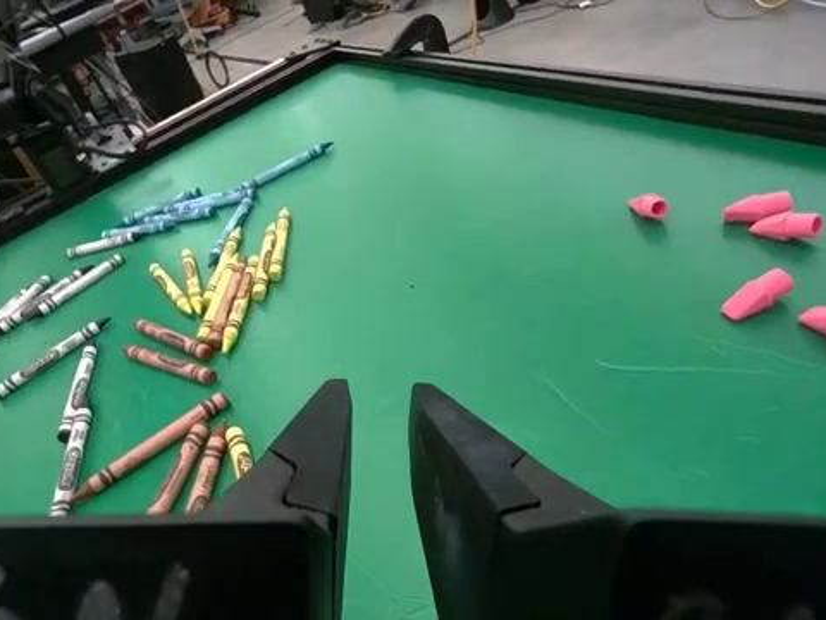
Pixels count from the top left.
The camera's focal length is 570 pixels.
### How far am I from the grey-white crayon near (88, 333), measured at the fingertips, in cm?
35.7 centimeters.

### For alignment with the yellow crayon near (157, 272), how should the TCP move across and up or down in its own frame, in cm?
Left: 14.8 centimeters, down: 6.8 centimeters.

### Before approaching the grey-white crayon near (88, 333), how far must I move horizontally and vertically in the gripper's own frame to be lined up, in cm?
Left: 18.8 centimeters, down: 10.0 centimeters.

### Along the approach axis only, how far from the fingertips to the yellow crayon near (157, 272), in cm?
33.4 centimeters.

